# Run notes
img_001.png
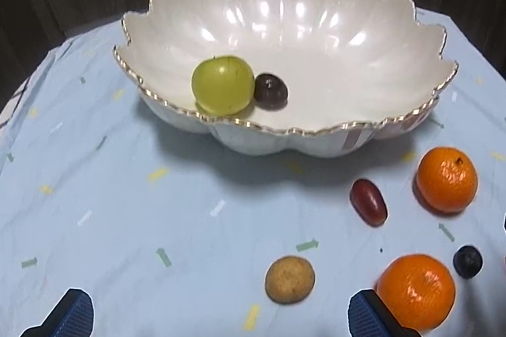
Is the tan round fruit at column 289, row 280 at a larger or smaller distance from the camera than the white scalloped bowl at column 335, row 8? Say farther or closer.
Closer
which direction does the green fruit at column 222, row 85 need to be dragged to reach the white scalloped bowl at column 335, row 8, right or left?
Right
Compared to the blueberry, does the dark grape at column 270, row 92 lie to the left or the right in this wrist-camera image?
Left
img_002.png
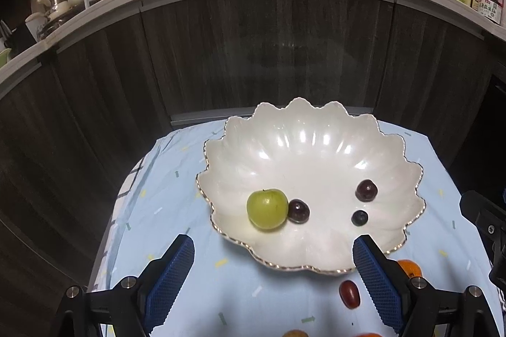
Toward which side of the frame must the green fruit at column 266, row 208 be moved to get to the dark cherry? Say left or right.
Right
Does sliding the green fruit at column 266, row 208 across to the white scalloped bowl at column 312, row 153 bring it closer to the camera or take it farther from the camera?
Farther
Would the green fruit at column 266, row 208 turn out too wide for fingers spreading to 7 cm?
No
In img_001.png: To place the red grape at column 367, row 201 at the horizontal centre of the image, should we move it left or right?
Left
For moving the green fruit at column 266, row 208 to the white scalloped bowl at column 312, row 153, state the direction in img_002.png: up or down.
Up
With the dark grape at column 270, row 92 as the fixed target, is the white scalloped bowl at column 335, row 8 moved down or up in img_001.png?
Down
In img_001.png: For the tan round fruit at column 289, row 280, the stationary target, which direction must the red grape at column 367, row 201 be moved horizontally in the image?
Left
